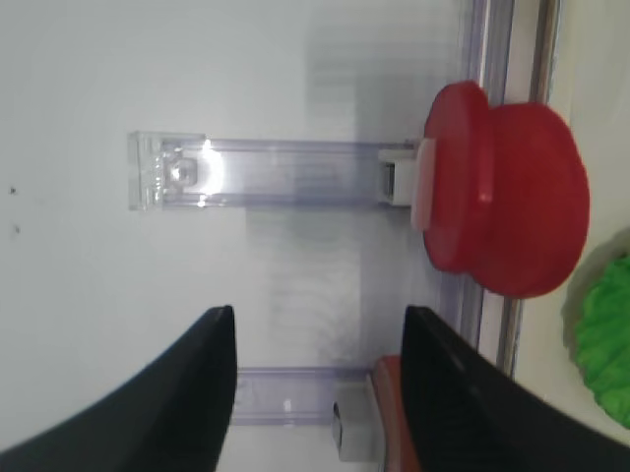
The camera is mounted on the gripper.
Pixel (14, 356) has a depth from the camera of 26.5 centimetres.
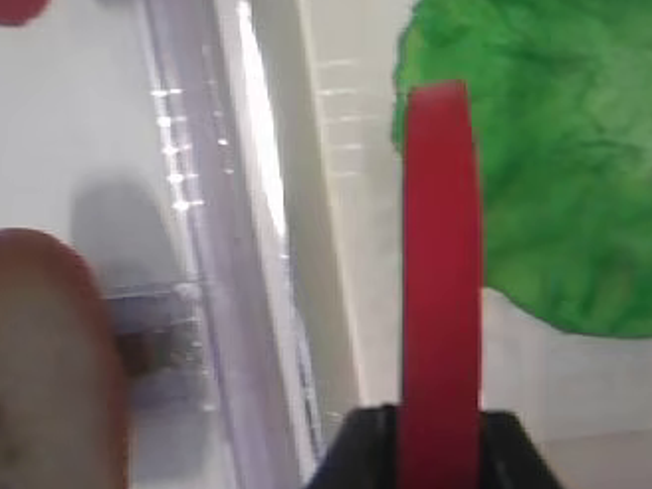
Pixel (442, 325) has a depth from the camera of 9.9 centimetres.
